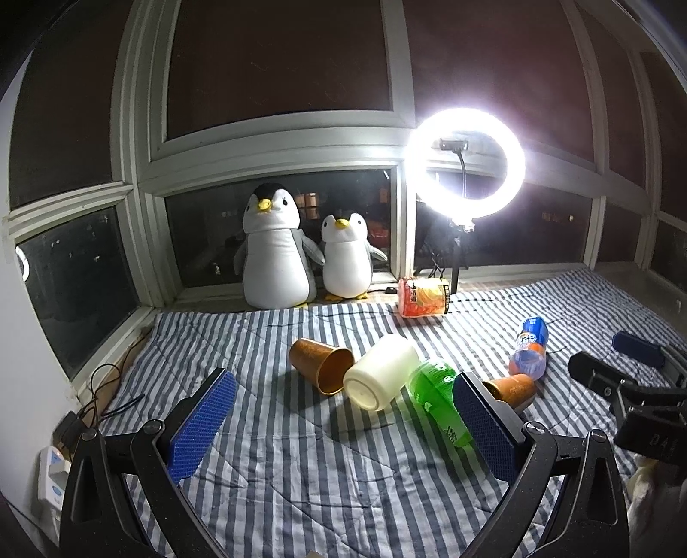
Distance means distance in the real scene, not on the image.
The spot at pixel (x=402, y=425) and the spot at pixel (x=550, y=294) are 0.60 m apart.
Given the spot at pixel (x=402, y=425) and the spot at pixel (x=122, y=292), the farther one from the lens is the spot at pixel (x=122, y=292).
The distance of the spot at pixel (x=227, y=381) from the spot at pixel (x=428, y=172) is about 0.68 m.
